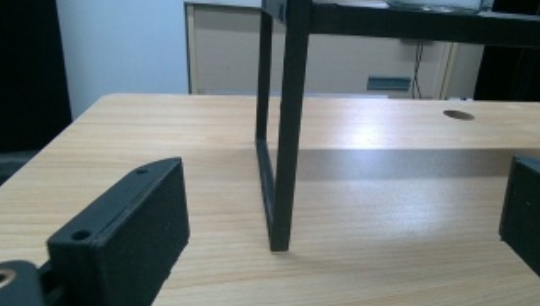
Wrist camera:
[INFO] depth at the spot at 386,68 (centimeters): 171
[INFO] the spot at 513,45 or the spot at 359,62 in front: spot at 513,45
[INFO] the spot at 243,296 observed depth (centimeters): 23
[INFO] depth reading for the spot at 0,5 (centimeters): 125
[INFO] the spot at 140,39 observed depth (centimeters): 153
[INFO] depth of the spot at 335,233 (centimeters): 29
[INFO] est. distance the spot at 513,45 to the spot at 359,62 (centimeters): 153
